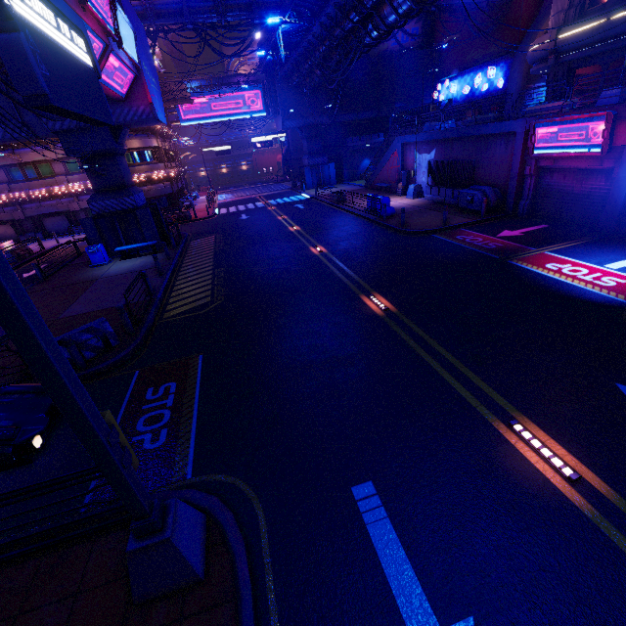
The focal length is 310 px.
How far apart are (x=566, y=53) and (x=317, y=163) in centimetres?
2674

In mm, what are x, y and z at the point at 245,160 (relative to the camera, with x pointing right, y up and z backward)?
(-16520, 36962, -76062)

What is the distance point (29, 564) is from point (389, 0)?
24559 millimetres

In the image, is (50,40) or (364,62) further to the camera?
(364,62)

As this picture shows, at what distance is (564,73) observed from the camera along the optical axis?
18.9 meters

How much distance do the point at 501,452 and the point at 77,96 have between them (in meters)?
8.57

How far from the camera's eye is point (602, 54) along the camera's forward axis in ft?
56.6

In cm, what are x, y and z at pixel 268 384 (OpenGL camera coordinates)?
(-108, -175, -763)

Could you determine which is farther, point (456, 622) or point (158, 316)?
point (158, 316)

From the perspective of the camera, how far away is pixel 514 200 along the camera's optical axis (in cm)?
1748

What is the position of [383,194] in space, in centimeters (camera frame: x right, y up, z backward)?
(675, 1131, -2978)

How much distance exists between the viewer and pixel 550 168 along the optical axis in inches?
629

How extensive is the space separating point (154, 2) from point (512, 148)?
26237 millimetres

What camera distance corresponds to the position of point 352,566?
414 cm

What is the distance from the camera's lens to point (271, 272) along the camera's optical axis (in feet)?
48.7

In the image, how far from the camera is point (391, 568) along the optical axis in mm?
4066

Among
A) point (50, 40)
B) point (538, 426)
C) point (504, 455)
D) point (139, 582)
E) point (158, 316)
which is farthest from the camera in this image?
point (158, 316)

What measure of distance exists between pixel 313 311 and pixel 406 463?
620 cm

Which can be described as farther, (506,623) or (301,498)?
(301,498)

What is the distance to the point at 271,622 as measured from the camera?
3.75m

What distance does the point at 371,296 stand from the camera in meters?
11.0

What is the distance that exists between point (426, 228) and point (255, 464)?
1568 centimetres

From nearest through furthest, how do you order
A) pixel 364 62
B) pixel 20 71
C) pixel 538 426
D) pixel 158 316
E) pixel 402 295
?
1. pixel 20 71
2. pixel 538 426
3. pixel 402 295
4. pixel 158 316
5. pixel 364 62
